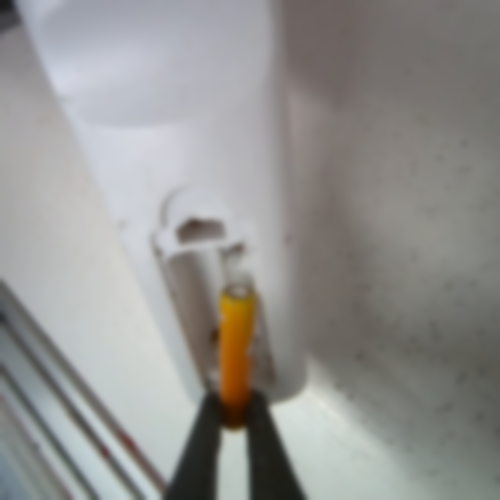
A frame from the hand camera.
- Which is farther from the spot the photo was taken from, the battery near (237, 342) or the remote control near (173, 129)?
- the battery
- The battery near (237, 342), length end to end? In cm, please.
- 4.5 centimetres
